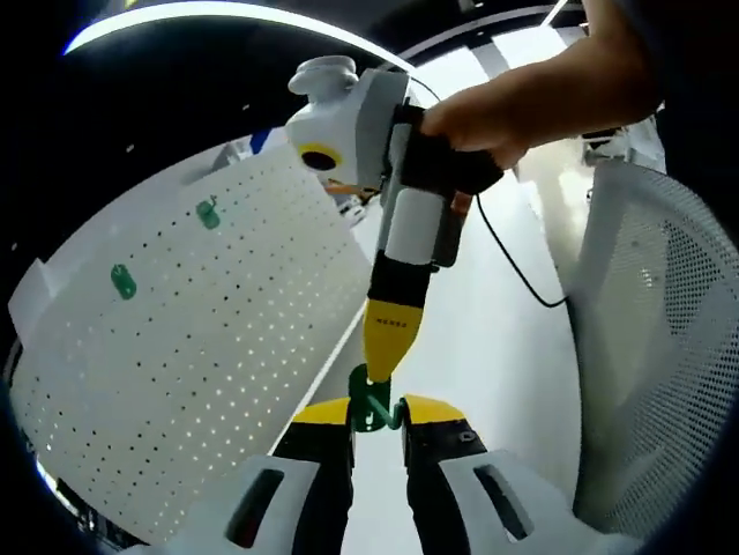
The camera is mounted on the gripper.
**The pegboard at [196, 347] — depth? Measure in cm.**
24.4

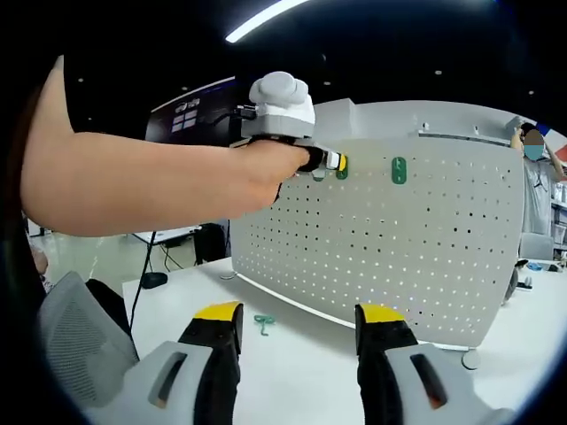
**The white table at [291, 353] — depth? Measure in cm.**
26.4

